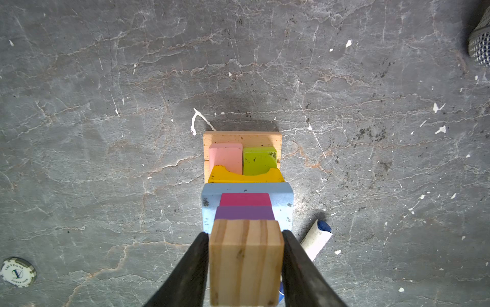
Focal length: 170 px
Which way, and how far, should the hand shift sideways to be centered on the lime-green block seen at (259, 157), in mm?

Roughly 15 mm right for the lime-green block seen at (259, 157).

Gripper needs to face the purple block seen at (227, 212). What's the shift across and up/down, in mm?

Jog 8 mm left and 22 mm up.

Up-down offset from the TCP line to the lime-green block seen at (259, 157), per the wrist camera, in mm?

Looks like 12 mm up.

How far past the fingertips, in the pointing direction, is the lime-green block seen at (259, 157), in mm?

It's 69 mm.

